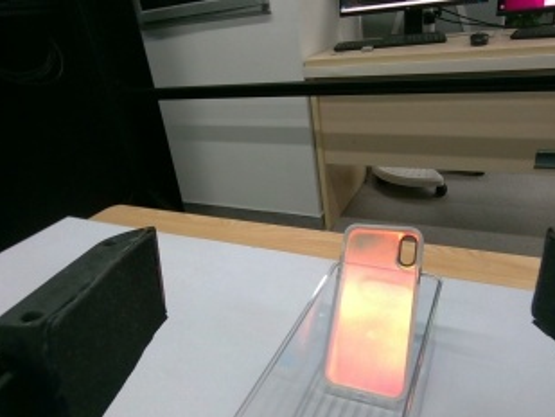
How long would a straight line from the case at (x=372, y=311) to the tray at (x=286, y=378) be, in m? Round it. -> 0.09 m
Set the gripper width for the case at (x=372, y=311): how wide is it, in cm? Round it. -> 7 cm
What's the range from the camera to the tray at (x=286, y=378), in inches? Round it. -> 12 in
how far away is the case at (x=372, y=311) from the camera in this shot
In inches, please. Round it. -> 13 in
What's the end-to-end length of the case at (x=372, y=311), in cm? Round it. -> 14 cm
